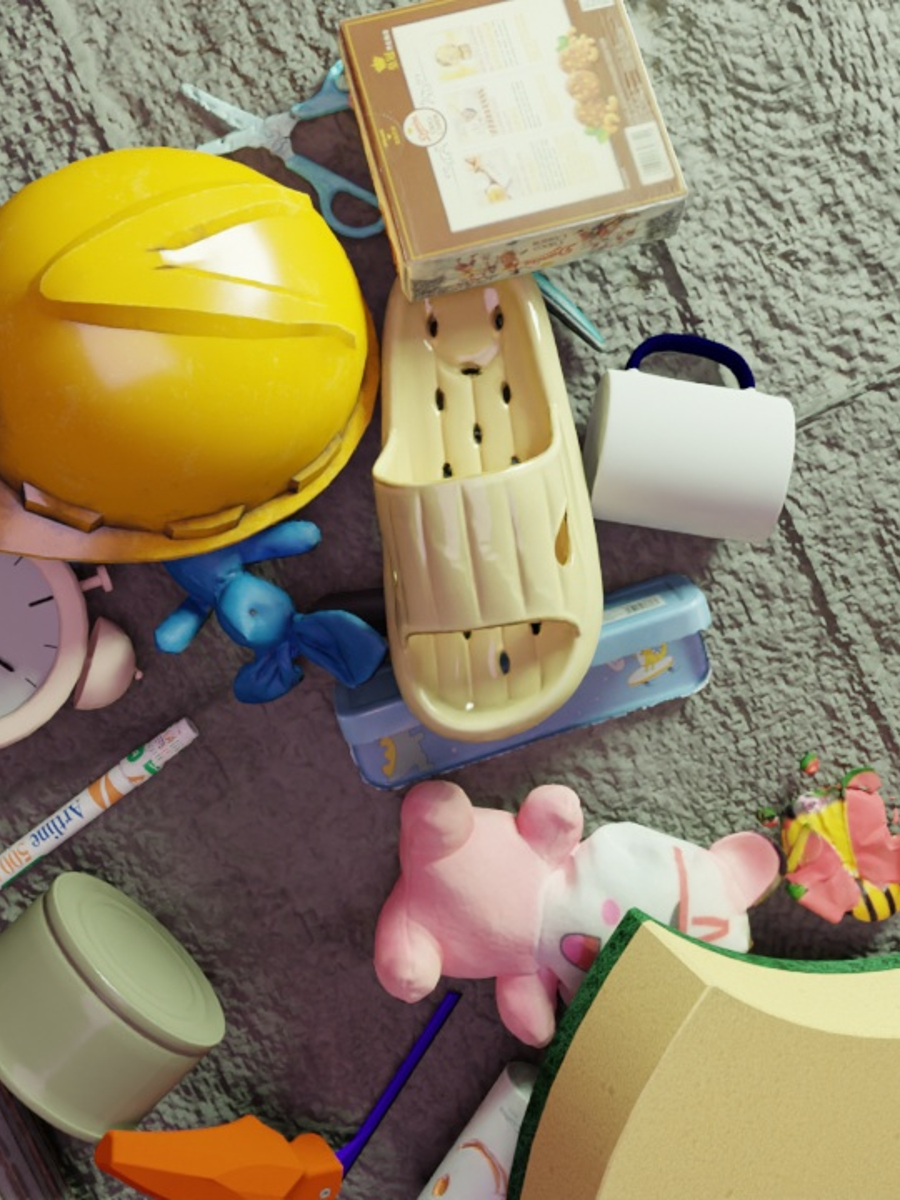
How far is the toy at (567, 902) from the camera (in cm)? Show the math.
Edge pixels: (385, 899), (765, 896)
Physical span across the line of sight ≈ 20.9 cm
Apparent span = √((765 − 385)² + (899 − 896)²) = 380 px
Focal length ≈ 1530 px
Depth = focal length × physical span / apparent span = 1530 × 20.9 / 380 = 84.1 cm
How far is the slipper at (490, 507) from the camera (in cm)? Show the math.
Edge pixels: (466, 291), (507, 738)
Physical span across the line of sight ≈ 22.4 cm
Apparent span = √((507 − 466)² + (738 − 291)²) = 449 px
Depth = focal length × physical span / apparent span = 1530 × 22.4 / 449 = 76.3 cm
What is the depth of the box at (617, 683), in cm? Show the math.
Edge pixels: (345, 740), (711, 623)
Physical span across the line of sight ≈ 21.0 cm
Apparent span = √((711 − 345)² + (740 − 623)²) = 384 px
Depth = focal length × physical span / apparent span = 1530 × 21.0 / 384 = 83.7 cm
